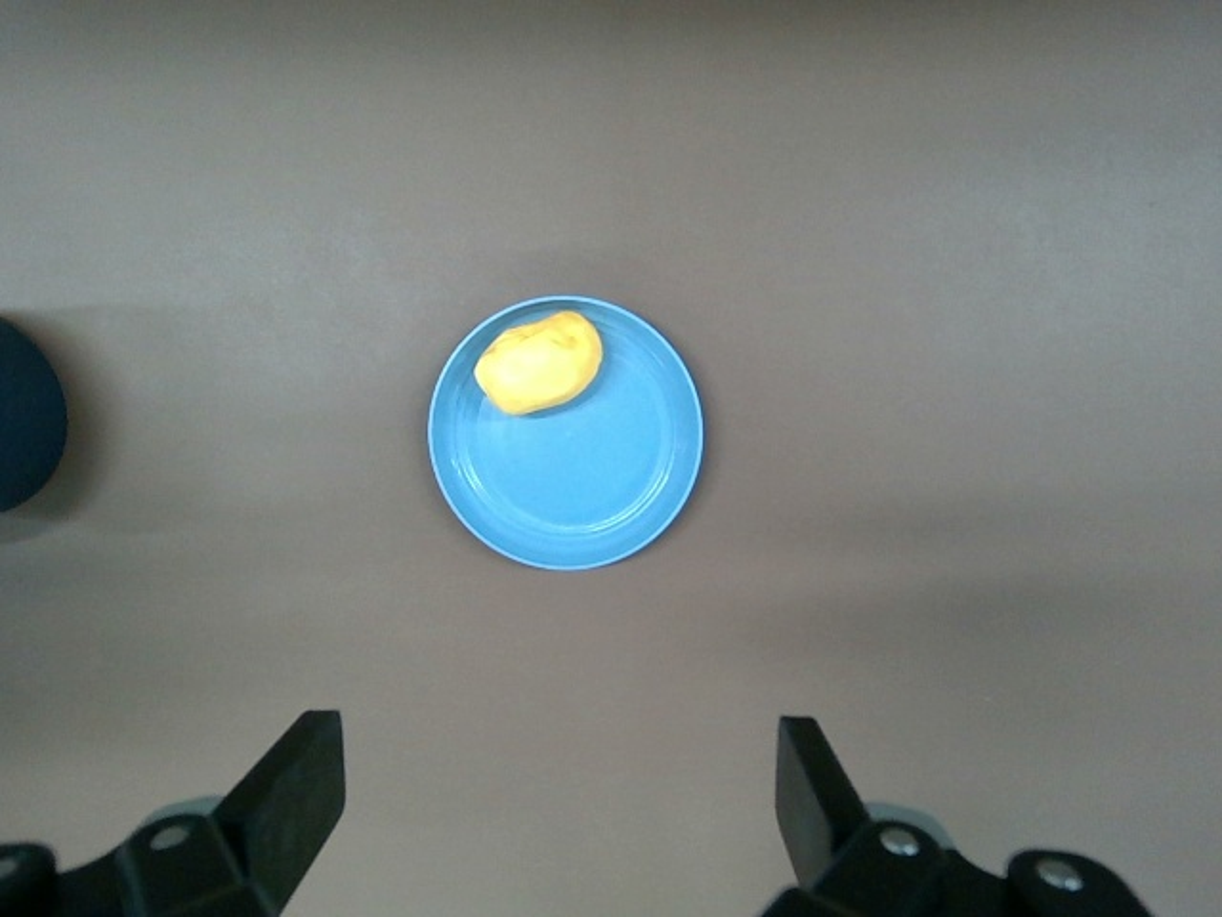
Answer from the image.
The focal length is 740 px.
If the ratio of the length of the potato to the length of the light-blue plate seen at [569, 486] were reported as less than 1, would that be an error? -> No
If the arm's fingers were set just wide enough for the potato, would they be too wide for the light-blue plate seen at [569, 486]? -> No
